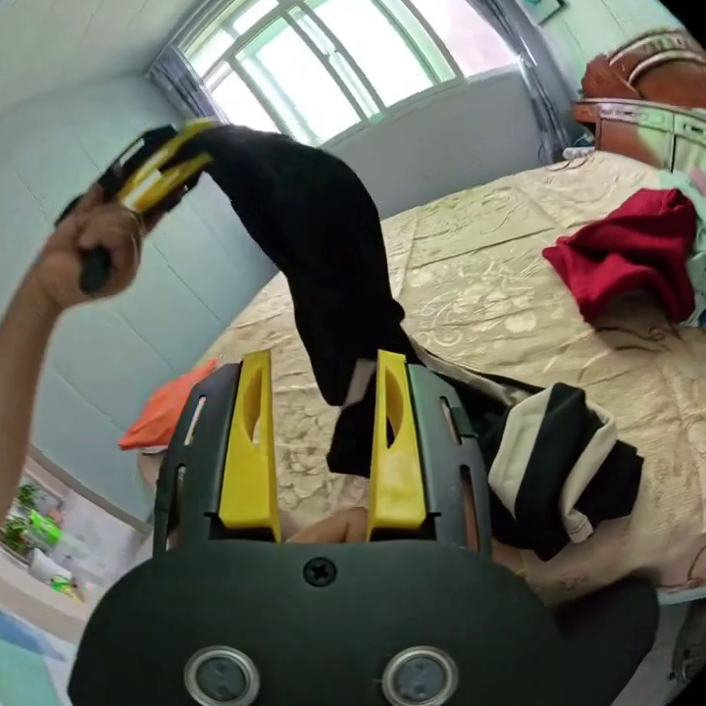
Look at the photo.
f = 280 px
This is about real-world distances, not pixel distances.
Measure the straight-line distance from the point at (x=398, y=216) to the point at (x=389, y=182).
~3.0 feet
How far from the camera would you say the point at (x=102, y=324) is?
I'd estimate 5.8 feet.
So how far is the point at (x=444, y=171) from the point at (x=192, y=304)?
My estimate is 9.6 feet.
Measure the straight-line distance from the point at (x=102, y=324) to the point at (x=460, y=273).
Roughly 8.8 feet in a straight line.
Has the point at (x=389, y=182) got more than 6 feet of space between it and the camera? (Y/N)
Y
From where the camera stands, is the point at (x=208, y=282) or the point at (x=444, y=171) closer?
the point at (x=444, y=171)
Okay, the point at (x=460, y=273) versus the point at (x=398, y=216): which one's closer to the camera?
The point at (x=460, y=273), by the look of it.
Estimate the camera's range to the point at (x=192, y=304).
The point at (x=192, y=304) sits about 8.5 feet away.
